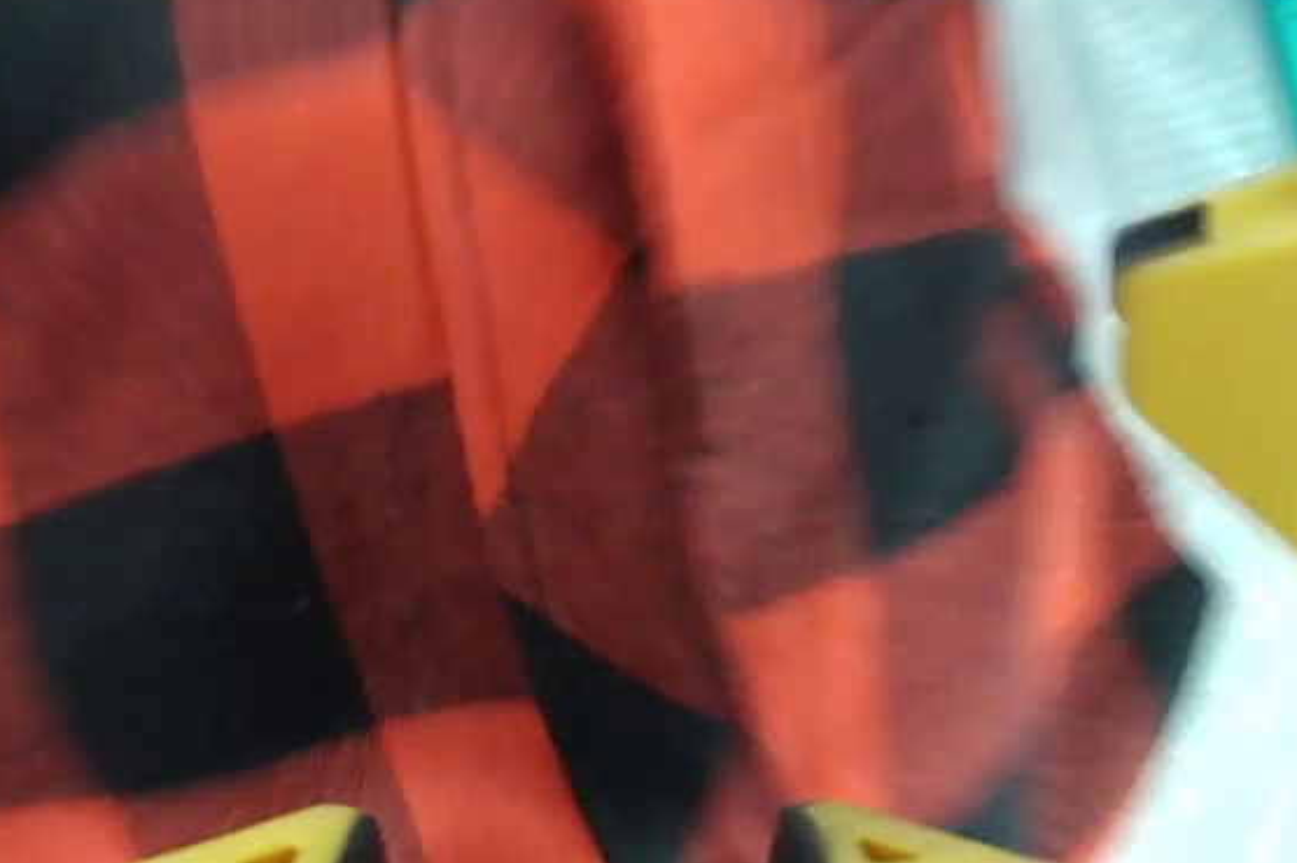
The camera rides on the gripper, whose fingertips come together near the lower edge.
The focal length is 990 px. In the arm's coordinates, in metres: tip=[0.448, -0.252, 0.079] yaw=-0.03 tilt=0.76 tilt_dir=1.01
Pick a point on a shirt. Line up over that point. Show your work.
Shirt: pixel (376, 332)
Spot straight below the gripper: (497, 776)
Offset right in the picture ~ -0.015 m
Offset up in the picture ~ 0.058 m
Picture right, in the arm's axes = (cos(yaw), sin(yaw)) = (cos(-0.03), sin(-0.03)) = (1.000, -0.030)
Picture up, in the arm's axes = (-sin(yaw), cos(yaw)) = (0.030, 1.000)
Move = offset right * picture right + offset up * picture up = -0.015 * (1.000, -0.030) + 0.058 * (0.030, 1.000) = (-0.013, 0.058) m
Target = tip + move = (0.448, -0.252) + (-0.013, 0.058) = (0.435, -0.194) m
Distance to move = sqrt((-0.013)**2 + 0.058**2) = 0.059 m
Lined up to begin with (within 0.02 m)? 0.059 >= 0.02, so no
